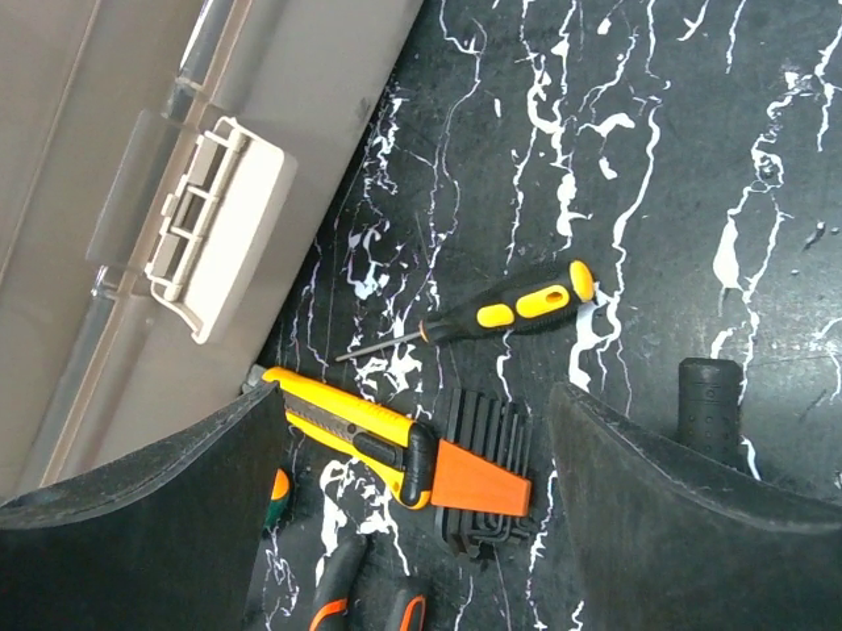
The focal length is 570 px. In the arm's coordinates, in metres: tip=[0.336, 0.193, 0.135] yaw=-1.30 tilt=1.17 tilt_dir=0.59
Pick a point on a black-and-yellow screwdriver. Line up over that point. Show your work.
Black-and-yellow screwdriver: pixel (538, 296)
Spot straight below the gripper: (578, 407)
Offset right in the picture ≈ -0.005 m
Offset up in the picture ≈ 0.045 m
Picture right, in the arm's axes = (cos(yaw), sin(yaw)) = (cos(-1.30), sin(-1.30)) = (0.267, -0.964)
Picture up, in the arm's axes = (-sin(yaw), cos(yaw)) = (0.964, 0.267)
Move = offset right · picture right + offset up · picture up = -0.005 · (0.267, -0.964) + 0.045 · (0.964, 0.267) = (0.042, 0.017) m
Target = tip + move = (0.336, 0.193) + (0.042, 0.017) = (0.378, 0.210) m
Distance to move = √(0.042² + 0.017²) = 0.045 m
Lined up before moving (within 0.02 m)? 0.045 ≥ 0.02, so no
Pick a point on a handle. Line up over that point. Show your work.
Handle: pixel (341, 565)
Spot straight below the gripper: (578, 407)
Offset right in the picture ≈ -0.126 m
Offset up in the picture ≈ -0.078 m
Picture right, in the arm's axes = (cos(yaw), sin(yaw)) = (cos(-1.30), sin(-1.30)) = (0.267, -0.964)
Picture up, in the arm's axes = (-sin(yaw), cos(yaw)) = (0.964, 0.267)
Move = offset right · picture right + offset up · picture up = -0.126 · (0.267, -0.964) + (-0.078) · (0.964, 0.267) = (-0.109, 0.101) m
Target = tip + move = (0.336, 0.193) + (-0.109, 0.101) = (0.227, 0.294) m
Distance to move = √((-0.109)² + 0.101²) = 0.149 m
Lined up before moving (within 0.02 m)? 0.149 ≥ 0.02, so no
